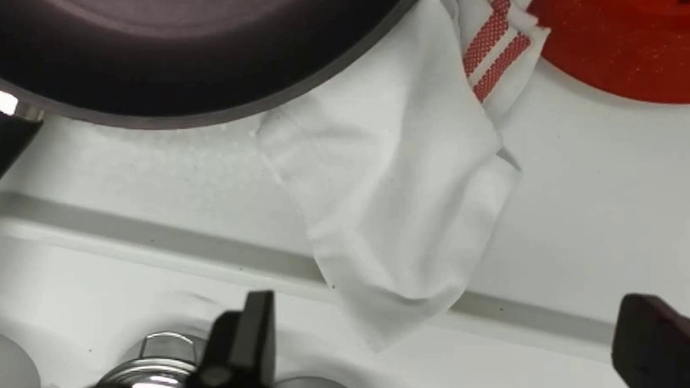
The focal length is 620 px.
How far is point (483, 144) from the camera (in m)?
0.354
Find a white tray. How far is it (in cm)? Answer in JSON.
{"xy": [685, 202], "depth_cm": 37.5}
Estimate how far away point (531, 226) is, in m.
0.384
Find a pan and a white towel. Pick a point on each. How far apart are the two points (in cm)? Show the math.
Pan: at (123, 32), depth ~ 33.6 cm
White towel: at (383, 153), depth ~ 35.5 cm
Offset in the image plane ~ 15.5 cm
Depth offset = 35.5 - 33.6 = 1.9 cm
Distance = sqrt(offset in the image plane**2 + depth offset**2) = sqrt(15.5**2 + 1.9**2) = 15.6 cm
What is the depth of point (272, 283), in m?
0.384
